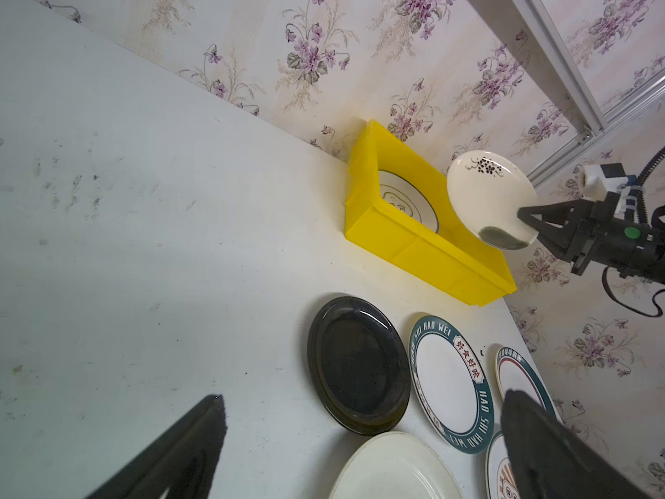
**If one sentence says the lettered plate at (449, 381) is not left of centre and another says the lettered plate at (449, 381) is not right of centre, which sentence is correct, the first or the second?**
the first

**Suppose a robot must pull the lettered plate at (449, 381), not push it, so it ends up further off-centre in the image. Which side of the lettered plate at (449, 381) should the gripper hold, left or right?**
right

